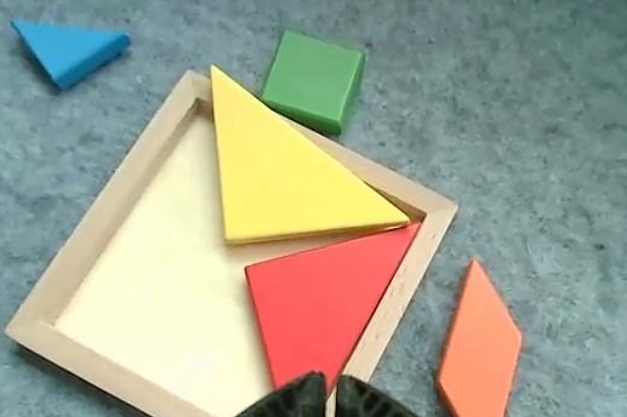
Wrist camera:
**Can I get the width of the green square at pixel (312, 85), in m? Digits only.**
0.035

